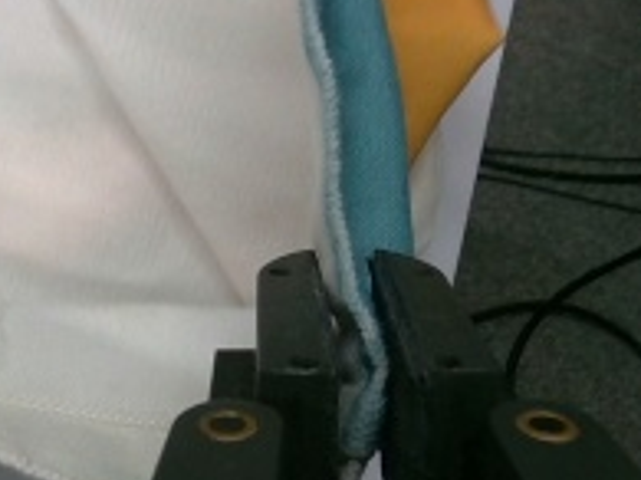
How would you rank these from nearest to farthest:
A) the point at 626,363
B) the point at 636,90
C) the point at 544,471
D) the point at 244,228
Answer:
the point at 544,471
the point at 244,228
the point at 626,363
the point at 636,90

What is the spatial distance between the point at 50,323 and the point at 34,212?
24 mm

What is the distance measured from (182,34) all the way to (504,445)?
118 mm

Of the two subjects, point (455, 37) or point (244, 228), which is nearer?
point (244, 228)

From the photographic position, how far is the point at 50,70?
0.155 m

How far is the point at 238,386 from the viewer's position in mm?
83

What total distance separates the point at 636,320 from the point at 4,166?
0.932 m

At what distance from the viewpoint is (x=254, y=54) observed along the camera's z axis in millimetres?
154

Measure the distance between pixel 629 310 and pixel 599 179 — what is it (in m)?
0.191

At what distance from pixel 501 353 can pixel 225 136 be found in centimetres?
78.4

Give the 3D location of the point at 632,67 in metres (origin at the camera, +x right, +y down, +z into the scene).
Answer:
(0.472, -0.261, 1.117)

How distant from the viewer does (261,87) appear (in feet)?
0.500

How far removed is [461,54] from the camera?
17.3 cm

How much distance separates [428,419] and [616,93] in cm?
112.3

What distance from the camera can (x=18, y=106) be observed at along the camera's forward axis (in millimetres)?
151

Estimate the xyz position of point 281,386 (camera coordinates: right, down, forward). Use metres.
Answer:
(-0.004, 0.016, 0.077)

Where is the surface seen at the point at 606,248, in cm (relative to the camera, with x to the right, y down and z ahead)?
(38.0, 1.2, 97.5)

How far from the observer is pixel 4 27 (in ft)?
0.500

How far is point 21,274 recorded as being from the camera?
0.144 metres

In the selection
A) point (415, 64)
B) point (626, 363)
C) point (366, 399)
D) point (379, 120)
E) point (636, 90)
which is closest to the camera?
point (366, 399)

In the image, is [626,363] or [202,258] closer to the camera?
[202,258]

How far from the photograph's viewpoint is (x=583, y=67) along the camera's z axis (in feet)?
3.597

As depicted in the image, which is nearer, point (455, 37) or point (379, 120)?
point (379, 120)
